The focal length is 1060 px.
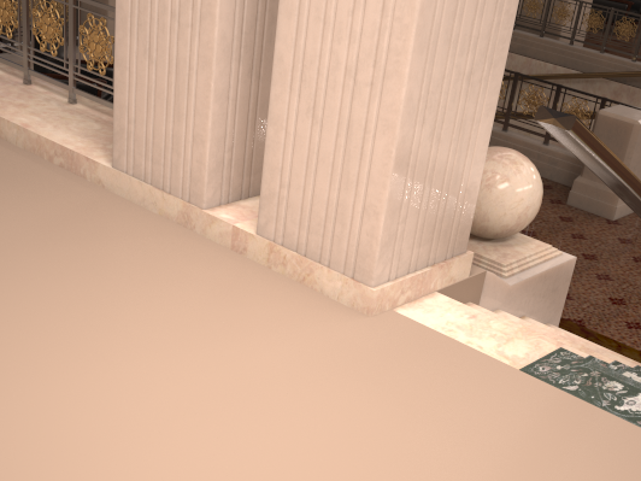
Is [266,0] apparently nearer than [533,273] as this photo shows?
Yes

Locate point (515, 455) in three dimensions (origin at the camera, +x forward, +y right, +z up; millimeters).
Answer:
(3684, 683, -746)

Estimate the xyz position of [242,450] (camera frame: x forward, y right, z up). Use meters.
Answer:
(3.50, -0.26, -0.70)

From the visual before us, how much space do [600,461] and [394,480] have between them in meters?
0.79

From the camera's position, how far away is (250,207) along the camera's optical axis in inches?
207

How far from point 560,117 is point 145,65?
2143mm

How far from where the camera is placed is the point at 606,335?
7.00 metres

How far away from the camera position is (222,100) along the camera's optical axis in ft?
16.5

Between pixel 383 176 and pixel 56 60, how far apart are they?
586 cm

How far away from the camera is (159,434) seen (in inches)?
139

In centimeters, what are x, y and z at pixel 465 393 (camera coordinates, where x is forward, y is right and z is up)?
(405, 56, -58)

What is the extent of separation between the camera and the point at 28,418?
3516 mm

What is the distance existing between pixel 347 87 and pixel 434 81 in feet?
1.13

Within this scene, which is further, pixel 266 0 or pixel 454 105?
pixel 266 0

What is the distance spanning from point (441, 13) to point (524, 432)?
161 centimetres

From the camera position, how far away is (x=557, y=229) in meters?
8.74

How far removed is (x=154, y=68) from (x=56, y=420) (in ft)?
7.12

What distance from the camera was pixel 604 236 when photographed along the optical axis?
8.71m

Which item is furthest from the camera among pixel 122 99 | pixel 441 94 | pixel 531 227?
pixel 531 227

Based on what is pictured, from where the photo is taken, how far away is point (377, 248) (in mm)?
4490

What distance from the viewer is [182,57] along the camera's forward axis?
5039 mm

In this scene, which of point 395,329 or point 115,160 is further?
point 115,160

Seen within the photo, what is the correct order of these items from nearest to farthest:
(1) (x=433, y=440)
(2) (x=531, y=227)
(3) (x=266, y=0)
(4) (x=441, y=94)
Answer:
(1) (x=433, y=440), (4) (x=441, y=94), (3) (x=266, y=0), (2) (x=531, y=227)
